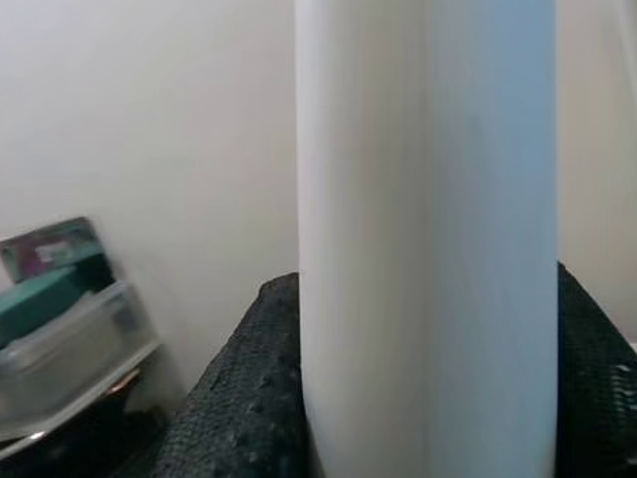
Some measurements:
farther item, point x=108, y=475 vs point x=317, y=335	point x=108, y=475
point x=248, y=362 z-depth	66 mm
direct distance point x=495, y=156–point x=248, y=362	37 mm
